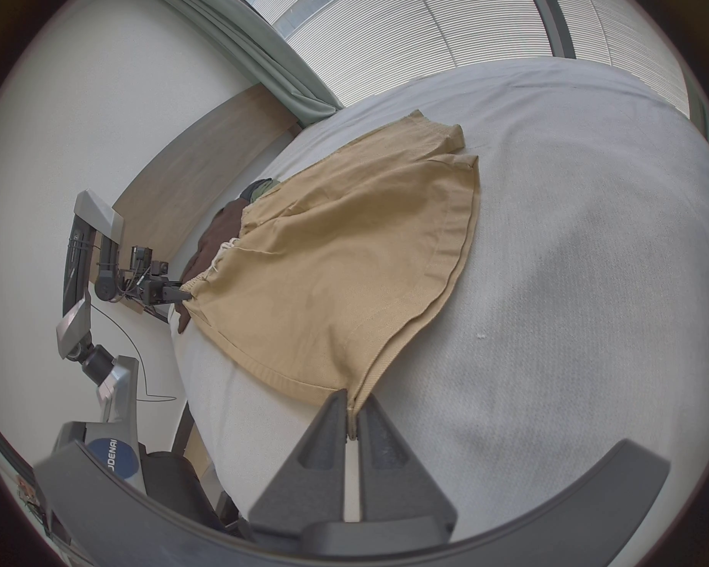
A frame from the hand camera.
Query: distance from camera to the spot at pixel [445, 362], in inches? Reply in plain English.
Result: The spot at pixel [445, 362] sits about 4.1 in away.
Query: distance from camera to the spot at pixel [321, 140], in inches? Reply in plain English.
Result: The spot at pixel [321, 140] sits about 24.1 in away.
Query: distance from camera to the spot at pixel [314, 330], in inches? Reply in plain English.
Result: The spot at pixel [314, 330] sits about 6.0 in away.
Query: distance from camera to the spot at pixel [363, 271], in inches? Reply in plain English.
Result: The spot at pixel [363, 271] sits about 6.4 in away.
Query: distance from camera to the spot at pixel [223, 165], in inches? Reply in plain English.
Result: The spot at pixel [223, 165] sits about 33.5 in away.
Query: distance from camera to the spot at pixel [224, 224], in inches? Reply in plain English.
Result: The spot at pixel [224, 224] sits about 19.8 in away.
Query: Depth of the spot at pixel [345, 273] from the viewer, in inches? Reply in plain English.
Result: About 6.7 in.
